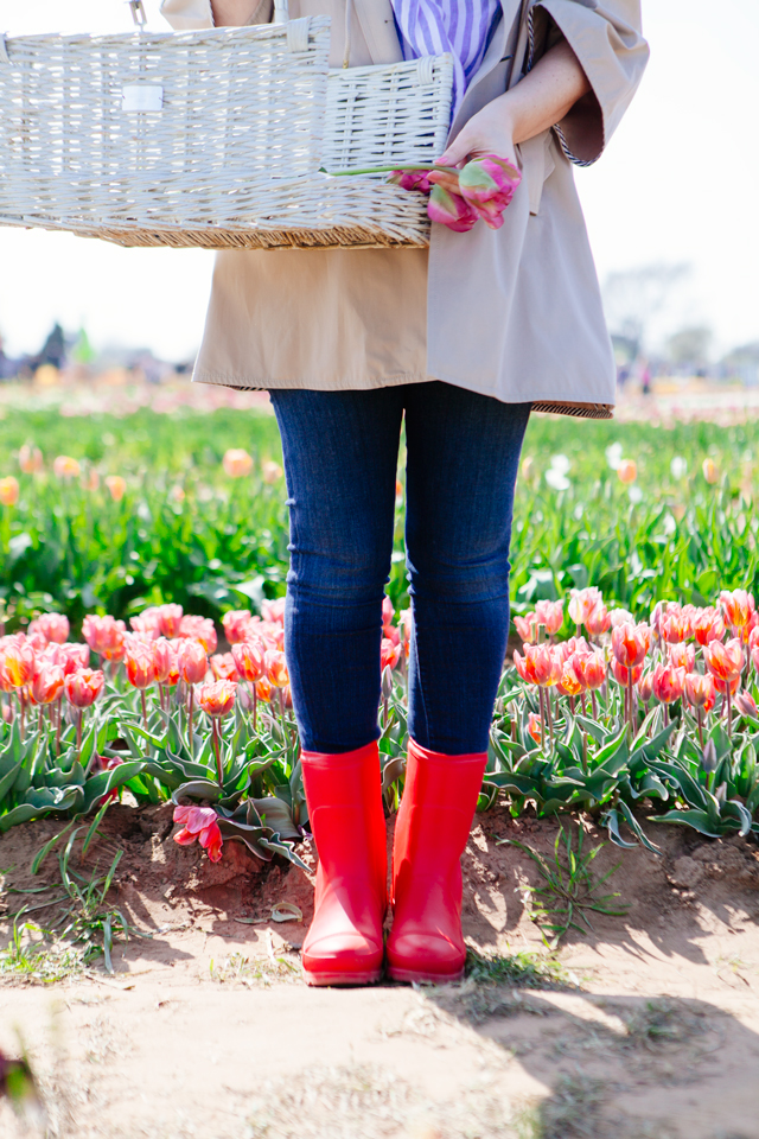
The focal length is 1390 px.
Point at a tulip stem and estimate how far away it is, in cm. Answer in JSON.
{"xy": [387, 169], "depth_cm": 152.5}
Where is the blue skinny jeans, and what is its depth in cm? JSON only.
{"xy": [363, 552], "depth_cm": 173.7}
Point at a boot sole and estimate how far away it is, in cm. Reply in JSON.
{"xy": [342, 978], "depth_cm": 171.4}
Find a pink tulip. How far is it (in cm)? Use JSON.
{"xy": [489, 188], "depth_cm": 150.3}
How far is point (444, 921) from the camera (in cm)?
176.0
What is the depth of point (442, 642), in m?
1.77
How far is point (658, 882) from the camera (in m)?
1.96
